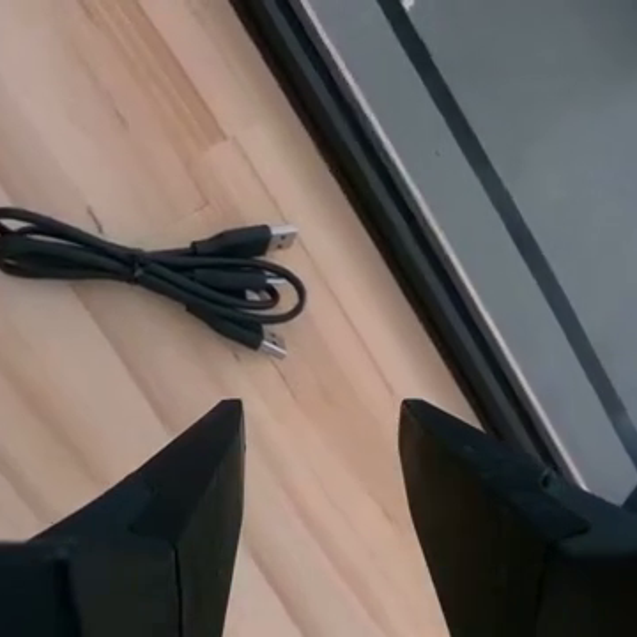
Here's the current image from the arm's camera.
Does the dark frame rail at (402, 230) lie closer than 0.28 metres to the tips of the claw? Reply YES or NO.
YES
